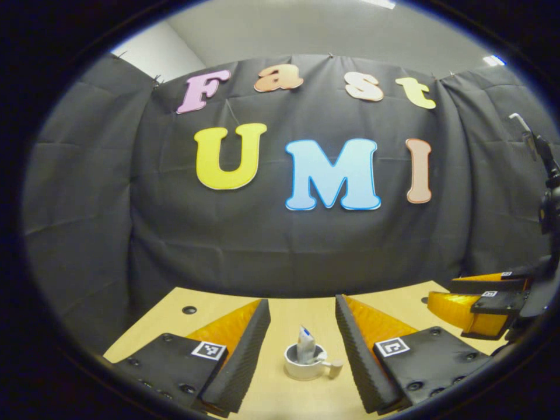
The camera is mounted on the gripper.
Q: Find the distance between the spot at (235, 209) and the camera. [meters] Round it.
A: 0.73 meters
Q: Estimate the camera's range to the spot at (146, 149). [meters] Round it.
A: 0.74 meters
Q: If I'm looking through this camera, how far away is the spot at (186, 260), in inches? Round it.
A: 29 inches
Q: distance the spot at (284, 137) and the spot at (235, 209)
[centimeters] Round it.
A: 37 centimeters
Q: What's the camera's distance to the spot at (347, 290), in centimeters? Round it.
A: 69 centimeters
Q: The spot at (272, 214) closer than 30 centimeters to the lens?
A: No
